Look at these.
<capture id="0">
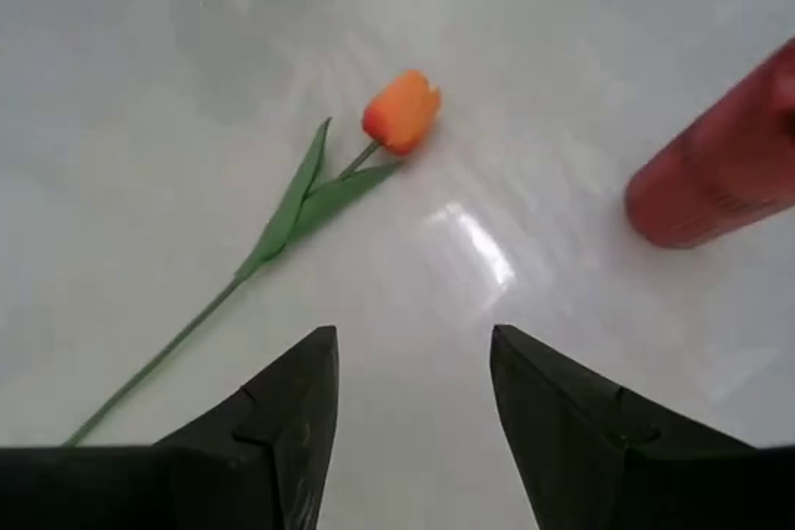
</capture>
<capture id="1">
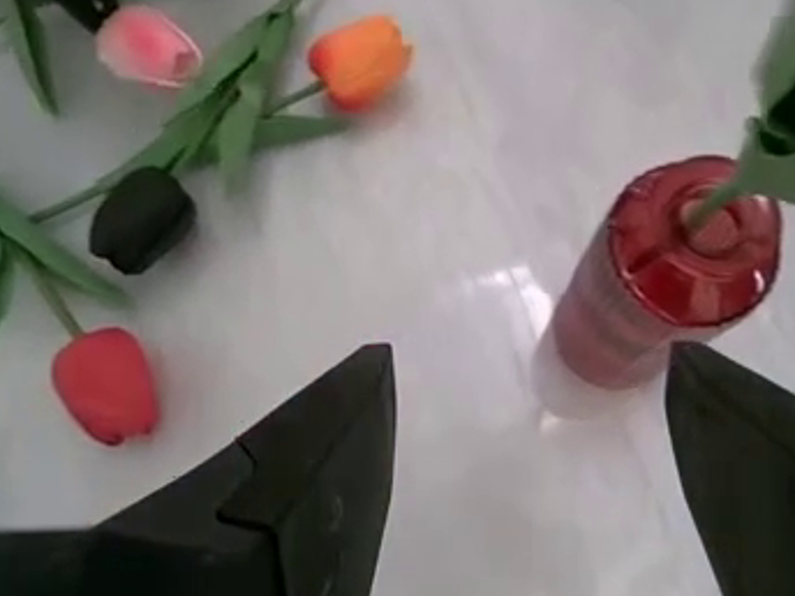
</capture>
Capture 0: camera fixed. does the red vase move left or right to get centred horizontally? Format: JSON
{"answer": "left"}
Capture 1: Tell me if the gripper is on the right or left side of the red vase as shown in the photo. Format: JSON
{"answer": "left"}
